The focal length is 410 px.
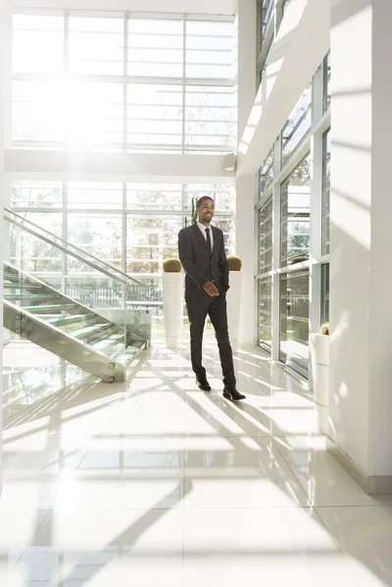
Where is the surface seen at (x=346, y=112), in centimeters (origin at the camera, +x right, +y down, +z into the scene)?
(80, -97, 219)

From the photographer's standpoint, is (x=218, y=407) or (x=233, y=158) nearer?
(x=218, y=407)

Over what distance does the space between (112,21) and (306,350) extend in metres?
8.53

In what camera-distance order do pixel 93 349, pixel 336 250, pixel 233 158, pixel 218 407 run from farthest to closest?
pixel 233 158 → pixel 93 349 → pixel 218 407 → pixel 336 250

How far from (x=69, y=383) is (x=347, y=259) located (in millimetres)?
3013

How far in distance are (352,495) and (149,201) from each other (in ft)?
25.1

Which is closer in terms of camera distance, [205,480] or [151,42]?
[205,480]

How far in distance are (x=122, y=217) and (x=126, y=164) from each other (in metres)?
1.68

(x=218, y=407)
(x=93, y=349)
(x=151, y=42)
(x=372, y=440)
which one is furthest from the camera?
(x=151, y=42)

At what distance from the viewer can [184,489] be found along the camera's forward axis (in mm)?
1881

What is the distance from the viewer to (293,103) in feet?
14.7

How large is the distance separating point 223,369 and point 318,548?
205cm

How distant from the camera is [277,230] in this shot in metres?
5.42

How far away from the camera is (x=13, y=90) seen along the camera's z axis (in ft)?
28.9

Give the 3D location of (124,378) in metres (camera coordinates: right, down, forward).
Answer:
(-0.73, 0.87, 4.20)

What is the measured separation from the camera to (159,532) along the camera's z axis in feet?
5.00

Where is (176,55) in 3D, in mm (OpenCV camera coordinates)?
(-413, -5157, 8867)

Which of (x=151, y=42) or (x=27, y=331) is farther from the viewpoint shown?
(x=151, y=42)

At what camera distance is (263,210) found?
23.3ft

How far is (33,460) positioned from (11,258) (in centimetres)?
272

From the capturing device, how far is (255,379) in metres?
4.37

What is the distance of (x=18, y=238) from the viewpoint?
177 inches

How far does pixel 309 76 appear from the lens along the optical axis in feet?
13.0
